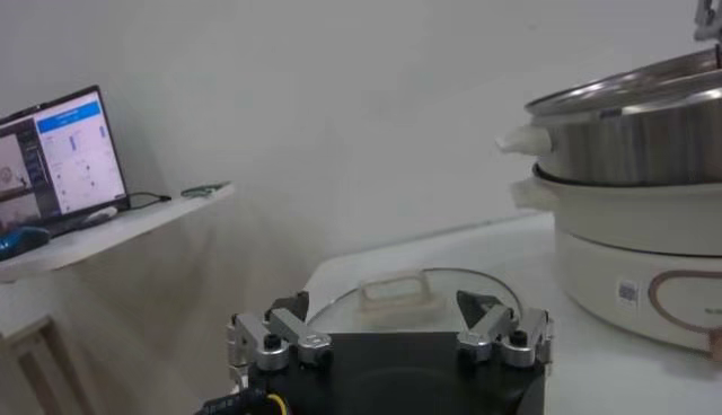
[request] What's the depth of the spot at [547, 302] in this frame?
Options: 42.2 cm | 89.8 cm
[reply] 42.2 cm
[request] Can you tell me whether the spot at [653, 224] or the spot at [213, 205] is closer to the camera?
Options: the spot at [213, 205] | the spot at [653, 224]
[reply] the spot at [653, 224]
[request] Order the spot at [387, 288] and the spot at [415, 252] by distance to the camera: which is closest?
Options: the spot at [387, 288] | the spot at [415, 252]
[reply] the spot at [387, 288]
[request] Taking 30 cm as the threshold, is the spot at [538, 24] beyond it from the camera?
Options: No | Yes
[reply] Yes
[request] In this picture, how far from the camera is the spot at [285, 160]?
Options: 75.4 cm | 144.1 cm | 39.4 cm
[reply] 75.4 cm
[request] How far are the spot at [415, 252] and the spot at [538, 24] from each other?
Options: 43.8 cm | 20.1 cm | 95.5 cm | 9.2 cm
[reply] 43.8 cm
